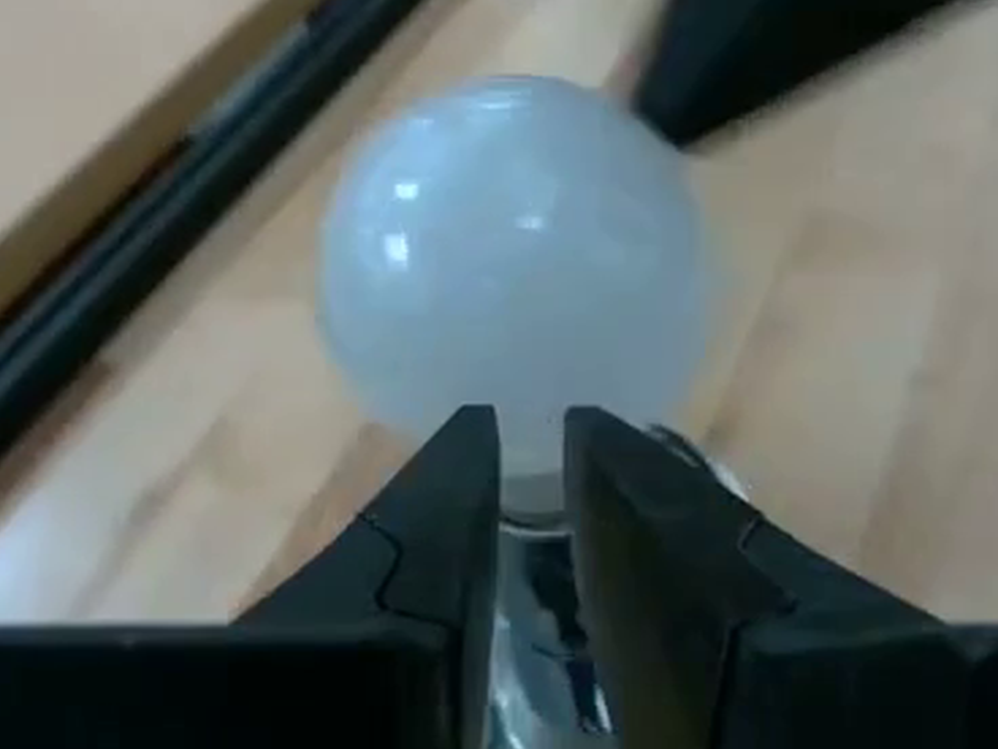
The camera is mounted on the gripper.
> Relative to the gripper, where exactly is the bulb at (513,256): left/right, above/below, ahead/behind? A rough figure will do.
left 0 cm, up 2 cm and forward 1 cm
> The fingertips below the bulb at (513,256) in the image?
yes
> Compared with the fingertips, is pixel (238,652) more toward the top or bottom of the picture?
bottom
